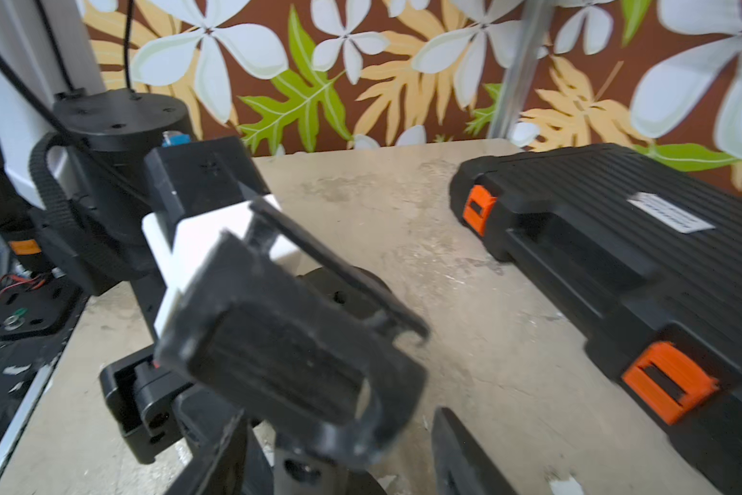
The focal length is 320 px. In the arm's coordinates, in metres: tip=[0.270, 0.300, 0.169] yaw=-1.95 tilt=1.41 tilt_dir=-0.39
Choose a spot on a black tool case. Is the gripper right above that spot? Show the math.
Black tool case: pixel (666, 266)
Spot straight below the gripper: (333, 493)
Offset right in the image ≈ 0.281 m
Offset up in the image ≈ 0.166 m
Image right, in the arm's axes = (cos(yaw), sin(yaw)) = (cos(-1.95), sin(-1.95)) = (-0.370, -0.929)
Image up, in the arm's axes = (-sin(yaw), cos(yaw)) = (0.929, -0.370)
Move = offset right × image right + offset up × image up = 0.281 × (-0.370, -0.929) + 0.166 × (0.929, -0.370) = (0.050, -0.322) m
Target = tip + move = (0.270, 0.300) + (0.050, -0.322) = (0.320, -0.022) m
Distance to move = √(0.050² + (-0.322)²) = 0.326 m
Lined up (within 0.02 m)? 0.326 ≥ 0.02, so no
